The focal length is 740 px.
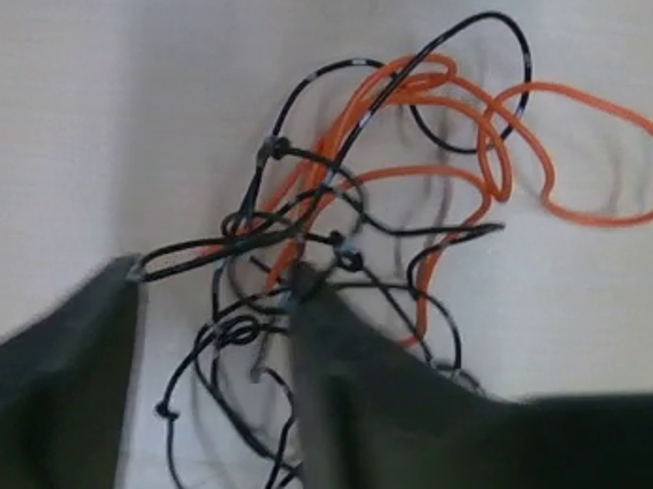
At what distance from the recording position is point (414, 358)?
0.319ft

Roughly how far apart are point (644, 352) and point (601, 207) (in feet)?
0.124

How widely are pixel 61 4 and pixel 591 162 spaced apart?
5.04 inches

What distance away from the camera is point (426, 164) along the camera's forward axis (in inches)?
6.86

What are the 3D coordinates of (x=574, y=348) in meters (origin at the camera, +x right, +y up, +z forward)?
(0.059, -0.025, 0.187)

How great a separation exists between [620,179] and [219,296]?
98 mm

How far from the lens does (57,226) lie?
0.173 meters

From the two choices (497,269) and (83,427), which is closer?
(83,427)

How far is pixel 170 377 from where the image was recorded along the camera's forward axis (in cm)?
18.3

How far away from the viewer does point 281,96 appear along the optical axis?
16.9cm

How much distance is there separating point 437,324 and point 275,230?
1.79 inches

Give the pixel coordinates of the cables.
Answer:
(386, 181)

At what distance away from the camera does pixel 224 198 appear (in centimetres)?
17.3

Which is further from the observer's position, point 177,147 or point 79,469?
point 177,147

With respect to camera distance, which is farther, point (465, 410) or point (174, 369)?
point (174, 369)

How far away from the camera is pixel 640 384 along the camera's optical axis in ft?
0.625

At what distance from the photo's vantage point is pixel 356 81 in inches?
6.65

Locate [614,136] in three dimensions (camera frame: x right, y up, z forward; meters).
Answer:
(0.065, 0.025, 0.176)
